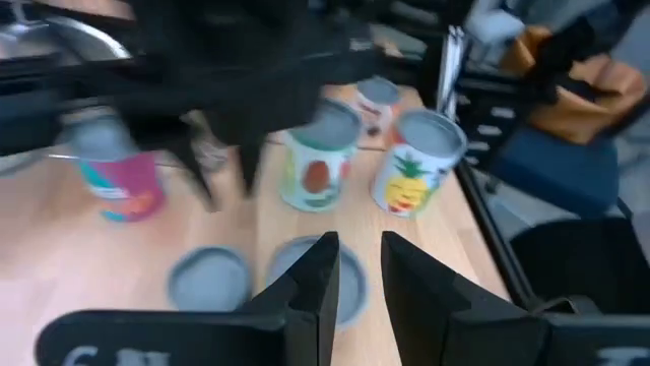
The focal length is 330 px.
[request] Estimate depth: the spot at pixel column 550, row 328.
(a) 2.0 cm
(b) 3.5 cm
[reply] b
[request] Check whether the distance from the camera to the spot at pixel column 193, row 128 is below 10 cm.
(a) No
(b) Yes
[reply] a
[request] Out of the spot at pixel column 566, row 340 and the spot at pixel column 405, row 140, which one is the farther away?
(a) the spot at pixel column 405, row 140
(b) the spot at pixel column 566, row 340
[reply] a
[request] How much distance separates the camera from the spot at pixel column 44, row 144?
(a) 12.5 cm
(b) 22.6 cm
[reply] a
[request] Give me the range from the camera to the spot at pixel column 72, row 168.
(a) 60.0 cm
(b) 34.7 cm
[reply] b
